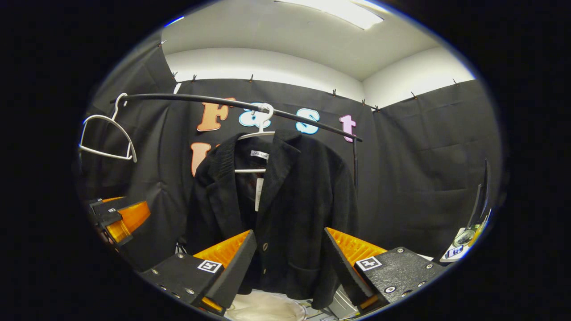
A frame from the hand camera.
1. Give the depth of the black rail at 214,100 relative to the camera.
11.8 inches
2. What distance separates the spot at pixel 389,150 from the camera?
45.6 inches
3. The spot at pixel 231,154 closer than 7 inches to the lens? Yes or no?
no
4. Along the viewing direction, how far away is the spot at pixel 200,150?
36.1 inches
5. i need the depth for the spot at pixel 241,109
39.9 inches
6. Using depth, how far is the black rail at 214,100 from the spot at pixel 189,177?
33.4 inches
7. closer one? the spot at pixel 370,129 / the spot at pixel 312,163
the spot at pixel 312,163
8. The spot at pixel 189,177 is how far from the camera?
34.8 inches
